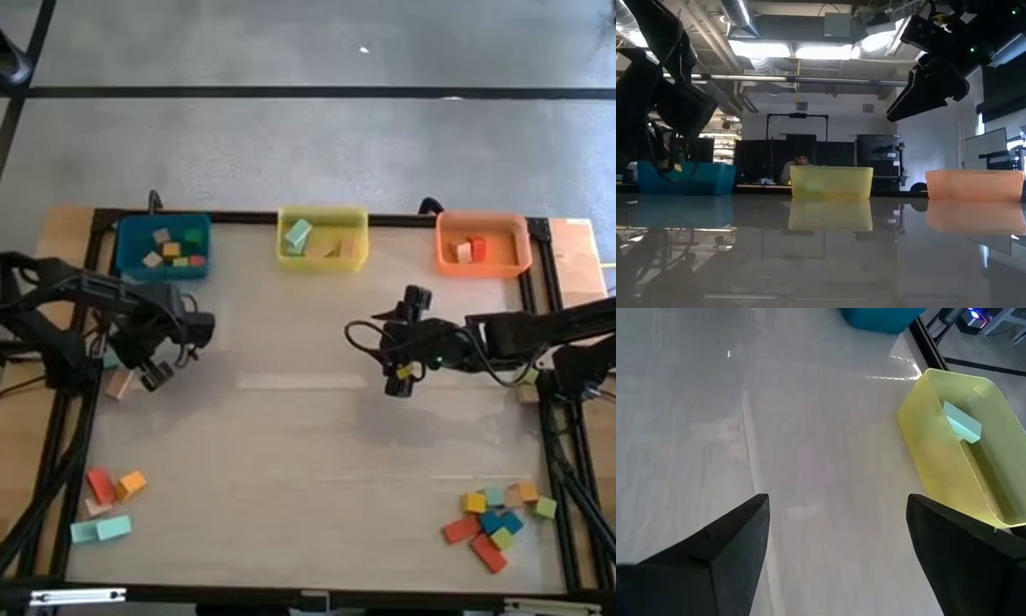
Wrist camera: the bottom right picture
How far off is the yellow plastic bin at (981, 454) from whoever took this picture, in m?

0.383 metres

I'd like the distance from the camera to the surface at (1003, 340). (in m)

3.093 metres

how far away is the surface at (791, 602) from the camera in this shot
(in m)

0.211 metres

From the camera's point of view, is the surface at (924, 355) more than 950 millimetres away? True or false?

false

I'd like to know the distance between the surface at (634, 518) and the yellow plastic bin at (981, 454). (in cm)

40.1 centimetres

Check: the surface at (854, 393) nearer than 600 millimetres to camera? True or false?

true

